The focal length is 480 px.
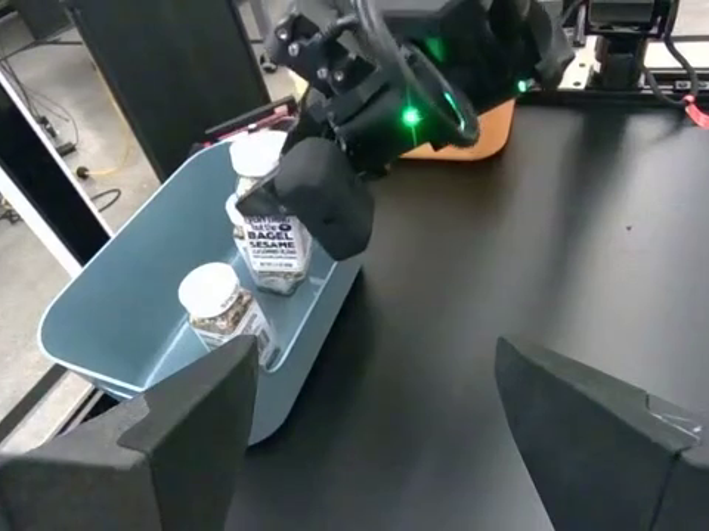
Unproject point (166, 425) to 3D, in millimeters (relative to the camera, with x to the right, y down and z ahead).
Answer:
(-25, 22, 63)

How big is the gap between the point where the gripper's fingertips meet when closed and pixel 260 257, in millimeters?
269

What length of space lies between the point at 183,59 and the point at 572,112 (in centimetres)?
146.6

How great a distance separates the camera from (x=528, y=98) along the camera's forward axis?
65.5cm

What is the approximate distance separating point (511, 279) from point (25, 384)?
1790 mm

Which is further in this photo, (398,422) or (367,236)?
(398,422)

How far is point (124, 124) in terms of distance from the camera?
300.3cm

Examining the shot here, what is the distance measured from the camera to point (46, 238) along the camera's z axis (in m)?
1.278

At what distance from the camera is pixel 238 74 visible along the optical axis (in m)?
1.859

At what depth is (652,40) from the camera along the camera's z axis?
0.572m

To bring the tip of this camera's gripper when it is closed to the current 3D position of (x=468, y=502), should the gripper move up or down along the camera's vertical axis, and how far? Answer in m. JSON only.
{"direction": "down", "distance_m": 0.142}

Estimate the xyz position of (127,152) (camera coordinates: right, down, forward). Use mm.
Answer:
(-1320, -657, 2724)

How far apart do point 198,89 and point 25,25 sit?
4344mm

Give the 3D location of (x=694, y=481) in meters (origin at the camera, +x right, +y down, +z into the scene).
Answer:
(0.040, 0.025, 0.056)

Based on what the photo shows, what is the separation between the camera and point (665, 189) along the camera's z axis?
1.645 ft

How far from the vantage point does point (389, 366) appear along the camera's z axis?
1.349 ft

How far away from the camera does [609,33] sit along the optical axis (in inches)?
22.42

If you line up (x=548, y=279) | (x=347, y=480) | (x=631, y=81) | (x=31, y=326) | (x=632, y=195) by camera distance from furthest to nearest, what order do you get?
(x=31, y=326) → (x=631, y=81) → (x=632, y=195) → (x=548, y=279) → (x=347, y=480)

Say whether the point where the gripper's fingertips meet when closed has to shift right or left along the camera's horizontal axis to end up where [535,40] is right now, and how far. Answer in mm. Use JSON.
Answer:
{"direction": "right", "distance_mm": 87}

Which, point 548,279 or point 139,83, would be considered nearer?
point 548,279

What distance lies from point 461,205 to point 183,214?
298mm

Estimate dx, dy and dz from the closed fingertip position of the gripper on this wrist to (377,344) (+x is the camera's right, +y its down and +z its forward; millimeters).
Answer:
(14, 51, 319)

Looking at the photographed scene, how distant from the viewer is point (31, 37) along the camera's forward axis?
15.023 ft

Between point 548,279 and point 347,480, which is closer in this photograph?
point 347,480

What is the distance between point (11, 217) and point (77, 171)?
435 millimetres

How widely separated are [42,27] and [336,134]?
5.641 m

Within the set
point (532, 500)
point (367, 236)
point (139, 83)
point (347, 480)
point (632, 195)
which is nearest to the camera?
point (367, 236)
